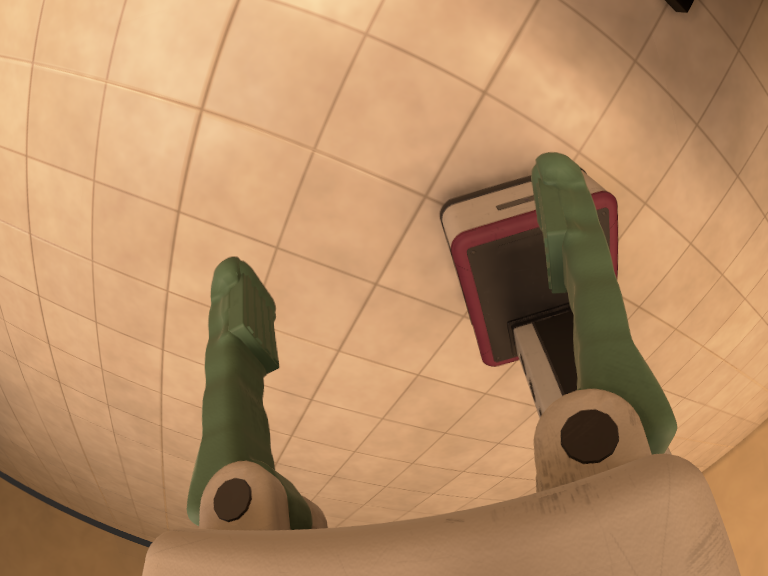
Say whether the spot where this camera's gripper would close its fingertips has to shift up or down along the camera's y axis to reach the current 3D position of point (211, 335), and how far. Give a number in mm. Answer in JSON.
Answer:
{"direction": "down", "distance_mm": 33}

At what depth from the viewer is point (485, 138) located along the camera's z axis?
0.873 m

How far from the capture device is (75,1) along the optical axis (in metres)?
0.577

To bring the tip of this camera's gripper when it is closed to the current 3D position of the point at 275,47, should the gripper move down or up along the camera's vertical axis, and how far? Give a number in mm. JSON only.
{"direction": "up", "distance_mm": 515}

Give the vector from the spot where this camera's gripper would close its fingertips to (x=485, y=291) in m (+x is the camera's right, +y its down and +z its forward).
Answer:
(0.221, 0.026, 0.708)

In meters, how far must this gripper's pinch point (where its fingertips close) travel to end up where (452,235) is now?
0.690

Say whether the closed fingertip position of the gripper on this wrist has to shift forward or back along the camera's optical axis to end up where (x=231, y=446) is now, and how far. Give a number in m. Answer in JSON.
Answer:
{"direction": "back", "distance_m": 0.057}

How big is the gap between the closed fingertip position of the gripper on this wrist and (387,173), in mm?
834

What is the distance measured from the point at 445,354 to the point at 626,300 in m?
0.672

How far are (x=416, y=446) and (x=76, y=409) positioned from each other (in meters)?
1.800

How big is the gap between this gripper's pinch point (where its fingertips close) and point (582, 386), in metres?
0.087

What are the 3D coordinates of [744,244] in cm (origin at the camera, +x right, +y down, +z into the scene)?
(137.8, -16.6, 104.1)

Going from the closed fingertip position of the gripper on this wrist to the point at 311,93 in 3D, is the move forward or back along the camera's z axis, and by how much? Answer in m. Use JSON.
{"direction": "forward", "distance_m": 0.668}

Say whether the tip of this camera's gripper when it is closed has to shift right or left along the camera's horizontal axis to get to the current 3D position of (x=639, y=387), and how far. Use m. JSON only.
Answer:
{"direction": "right", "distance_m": 0.041}

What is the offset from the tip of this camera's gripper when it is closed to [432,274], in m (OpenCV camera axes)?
(0.135, -0.021, 0.972)

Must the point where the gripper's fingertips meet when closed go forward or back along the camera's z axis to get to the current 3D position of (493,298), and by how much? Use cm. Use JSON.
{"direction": "forward", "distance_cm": 72.0}

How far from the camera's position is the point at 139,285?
1108mm

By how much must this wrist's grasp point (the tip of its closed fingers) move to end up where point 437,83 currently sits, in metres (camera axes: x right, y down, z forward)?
(0.118, -0.443, 0.660)

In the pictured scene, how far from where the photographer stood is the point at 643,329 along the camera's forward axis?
1273 mm

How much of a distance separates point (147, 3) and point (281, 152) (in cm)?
52.6
